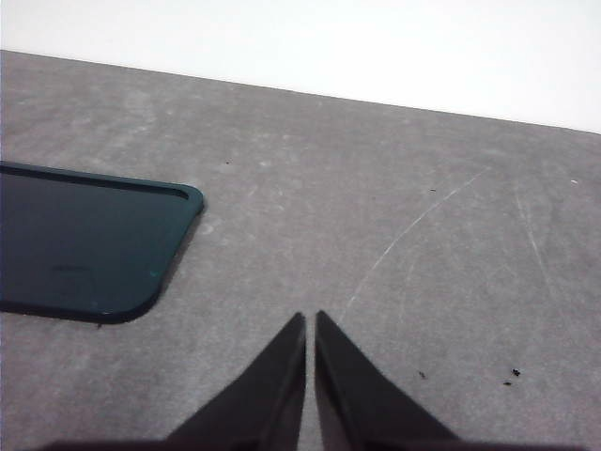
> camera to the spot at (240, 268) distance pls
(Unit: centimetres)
approx. 31.3 cm
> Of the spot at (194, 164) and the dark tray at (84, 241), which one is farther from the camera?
the spot at (194, 164)
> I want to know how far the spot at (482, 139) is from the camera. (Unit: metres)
approx. 0.618 m
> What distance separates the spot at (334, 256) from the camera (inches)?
approx. 13.4 in
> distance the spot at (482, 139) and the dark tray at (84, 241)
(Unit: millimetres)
approx. 534 mm
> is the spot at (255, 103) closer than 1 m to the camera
yes
